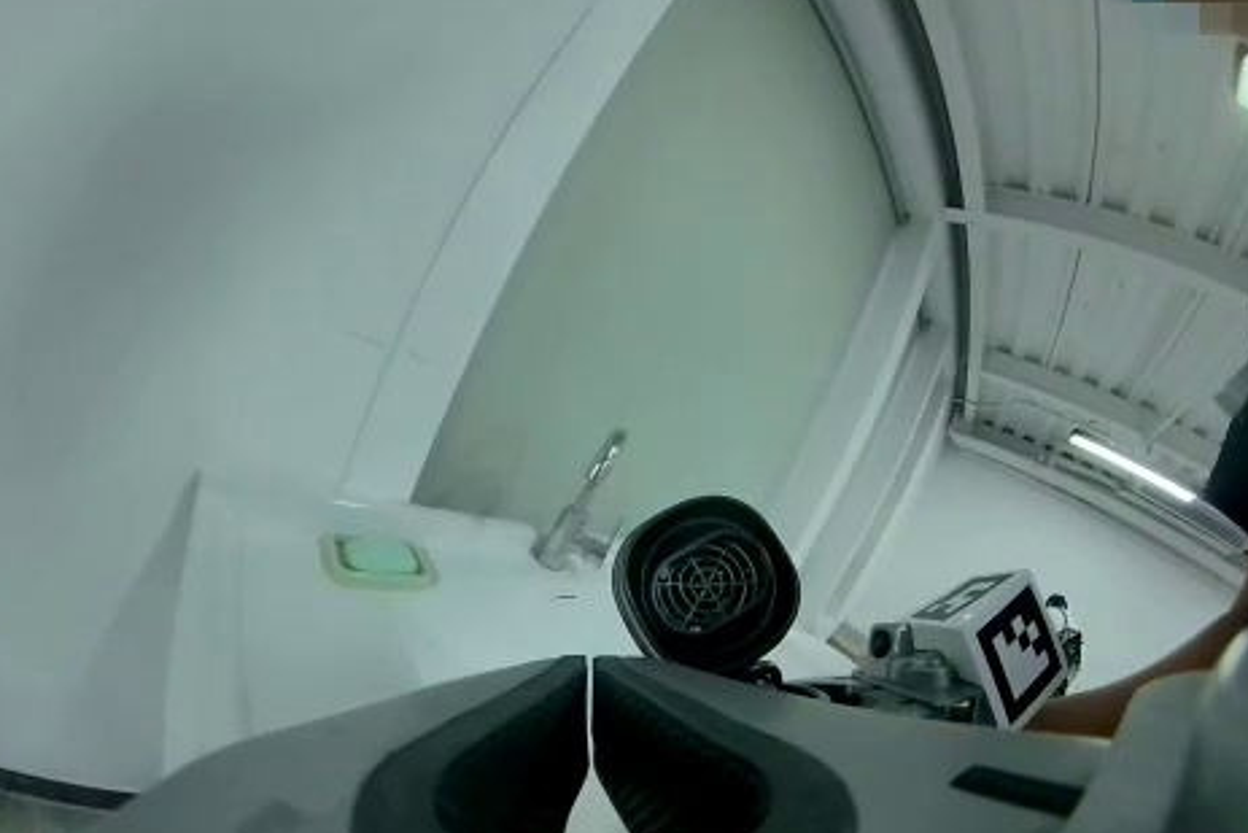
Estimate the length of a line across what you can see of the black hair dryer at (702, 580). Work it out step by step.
Actual size ≈ 7.3 cm
Edges: (614, 558), (800, 605)
Size in pixels = √((800 − 614)² + (605 − 558)²) = 192 px
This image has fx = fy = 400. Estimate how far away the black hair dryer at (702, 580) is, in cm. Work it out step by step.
Depth = focal length × actual size ÷ size in pixels = 400 × 7.3 ÷ 192 = 15.2 cm
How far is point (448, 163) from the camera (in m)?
0.397
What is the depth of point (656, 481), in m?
1.095
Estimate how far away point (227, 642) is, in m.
0.244
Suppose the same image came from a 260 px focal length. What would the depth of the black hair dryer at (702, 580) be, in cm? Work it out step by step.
Depth = focal length × actual size ÷ size in pixels = 260 × 7.3 ÷ 192 = 9.9 cm
